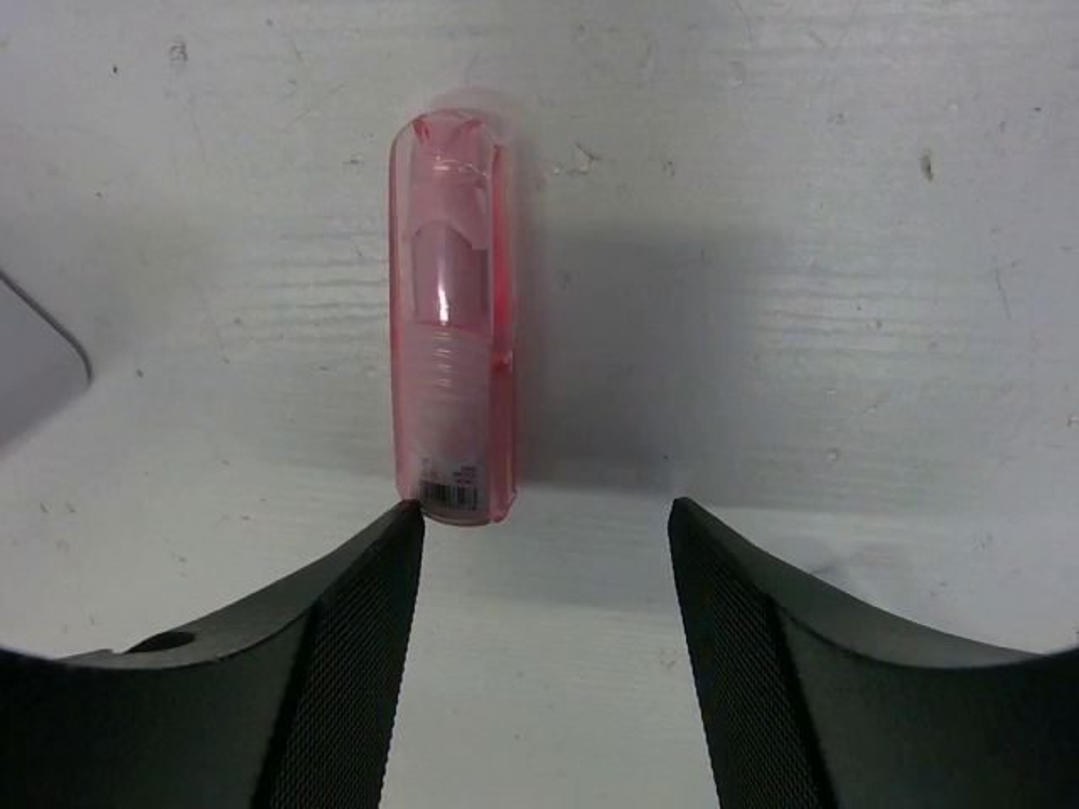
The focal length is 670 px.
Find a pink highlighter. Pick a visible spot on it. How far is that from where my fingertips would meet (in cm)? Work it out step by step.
Where the fingertips would meet: pixel (546, 494), depth ~ 14.9 cm
Pink highlighter: pixel (450, 273), depth ~ 11.7 cm
Ahead = object depth - fingertip depth = 11.7 - 14.9 = -3.2 cm
Right of the fingertips ~ -1.6 cm
Down from the fingertips ~ -4.3 cm
Distance = sqrt(ahead**2 + right**2 + down**2) = sqrt((-3.2)**2 + (-1.6)**2 + (-4.3)**2) = 5.6 cm
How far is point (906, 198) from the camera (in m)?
0.12
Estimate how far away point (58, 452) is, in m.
0.17
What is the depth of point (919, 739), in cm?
5.2
